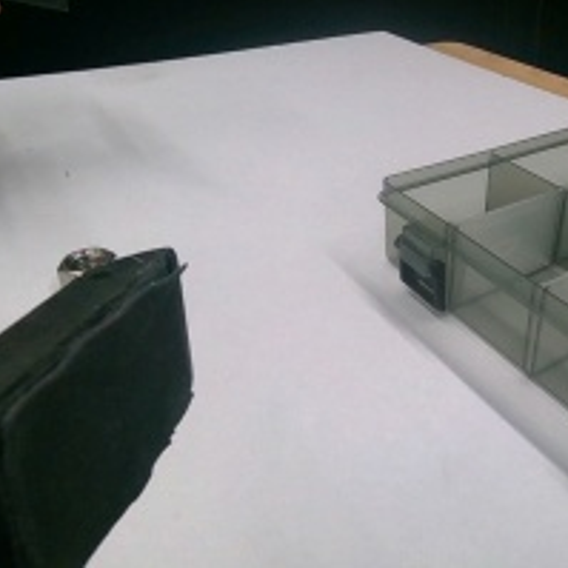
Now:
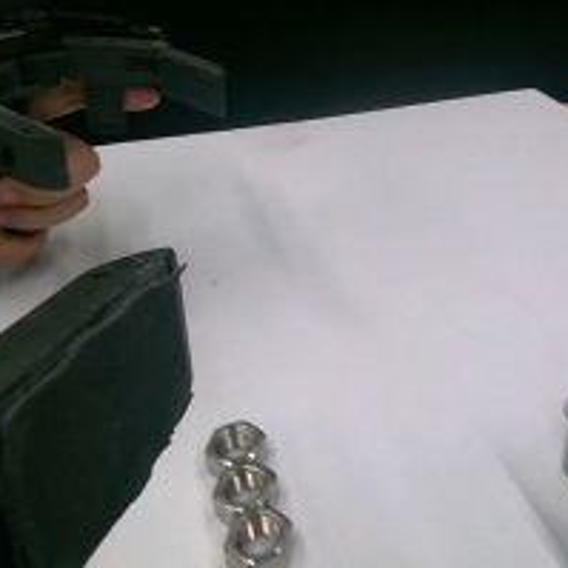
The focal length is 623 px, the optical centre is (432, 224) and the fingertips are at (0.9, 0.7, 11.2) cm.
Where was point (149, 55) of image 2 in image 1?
out of view
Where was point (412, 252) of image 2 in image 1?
[264, 142]
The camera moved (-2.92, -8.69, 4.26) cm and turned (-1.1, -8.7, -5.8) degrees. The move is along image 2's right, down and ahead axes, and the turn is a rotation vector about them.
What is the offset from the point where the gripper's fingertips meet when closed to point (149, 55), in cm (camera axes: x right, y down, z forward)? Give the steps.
Same point in image 1: out of view, so can't triangulate
Depth by eye ≈ 30.6 cm
Right of the camera = (x - centre x) · depth / focal length = (149 - 432) · 30.6 / 623 = -13.9 cm
Down from the camera = (y - centre y) · depth / focal length = (55 - 224) · 30.6 / 623 = -8.3 cm
From the fingertips = (right, down, depth) - fingertips = (-13.9, -8.3, 30.6) - (0.9, 0.7, 11.2) = (-14.8, -9.0, 19.4) cm
Would the fingertips close on that exact spot? no
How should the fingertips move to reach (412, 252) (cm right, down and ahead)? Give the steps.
Same point in image 1: (264, 142)
Lens distortion: small
Without the rotation = (264, 142) rotated by (1.1, 8.7, 5.8) degrees = (371, 121)
Disparity in y = 121 - 252 = -131 px
Pixels from centre = 121 - 224 = -103 px
Depth = (focal length · move down - pixels from centre · move ahead) / disparity = (623 · (-8.69) - (-103) · 4.26) / (-131) = (-5413.87 - (-438.78)) / (-131) = -4975.09 / (-131) = 38.0 cm
Right of the camera = (x - centre x) · depth / focal length = (412 - 432) · 38.0 / 623 = -1.2 cm
Down from the camera = (y - centre y) · depth / focal length = (252 - 224) · 38.0 / 623 = 1.7 cm
From the fingertips = (right, down, depth) - fingertips = (-1.2, 1.7, 38.0) - (0.9, 0.7, 11.2) = (-2.1, 1.0, 26.8) cm
Would the fingertips close on that exact spot? no
